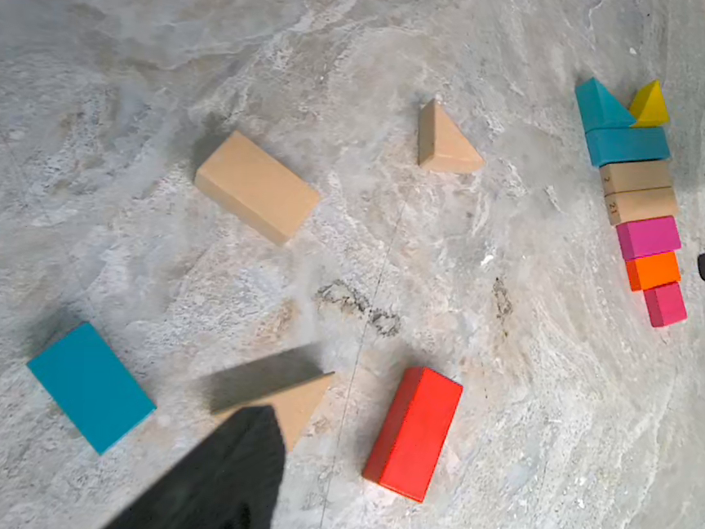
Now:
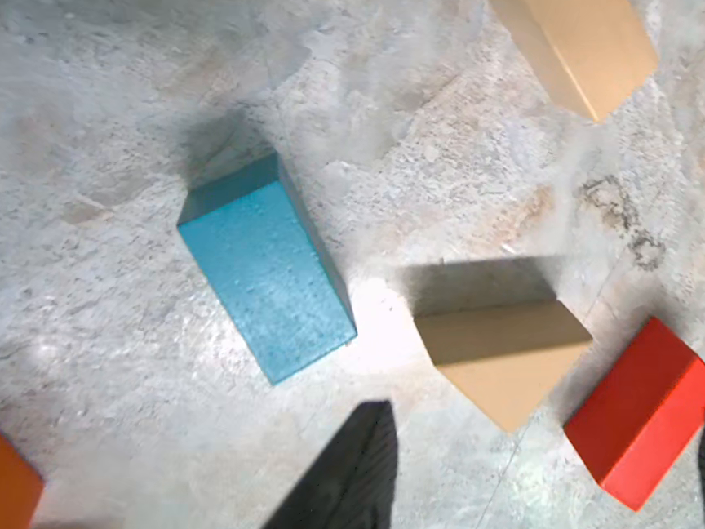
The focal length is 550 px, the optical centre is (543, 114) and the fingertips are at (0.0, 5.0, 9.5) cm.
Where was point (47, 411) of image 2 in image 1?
out of view
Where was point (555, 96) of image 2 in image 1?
[273, 240]
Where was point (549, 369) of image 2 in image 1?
[330, 428]
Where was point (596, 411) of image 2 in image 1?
[379, 446]
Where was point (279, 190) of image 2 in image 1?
[96, 342]
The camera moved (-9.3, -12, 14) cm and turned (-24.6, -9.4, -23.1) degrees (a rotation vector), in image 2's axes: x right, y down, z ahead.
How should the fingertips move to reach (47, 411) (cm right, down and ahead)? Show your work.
In image 1: out of view, so can't triangulate
Depth by eye ≈ 14.6 cm
Right of the camera ≈ -13.2 cm
Down from the camera ≈ 7.4 cm
Offset = (right, down, depth) - fingertips = (-13.2, 7.4, 14.6) - (0.0, 5.0, 9.5) = (-13.2, 2.4, 5.1) cm
Between the fingers? no
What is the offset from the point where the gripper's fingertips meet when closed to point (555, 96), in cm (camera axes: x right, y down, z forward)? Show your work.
In image 1: (273, 240)
Lens distortion: small, but non-square pixels can throw off triangulation
Depth by eye ≈ 18.5 cm
Right of the camera = (x - centre x) × depth / focal length = (555 - 543) × 18.5 / 550 = 0.4 cm
Down from the camera = (y - centre y) × depth / focal length = (96 - 114) × 18.5 / 550 = -0.6 cm
Offset = (right, down, depth) - fingertips = (0.4, -0.6, 18.5) - (0.0, 5.0, 9.5) = (0.4, -5.6, 9.0) cm
Between the fingers? no
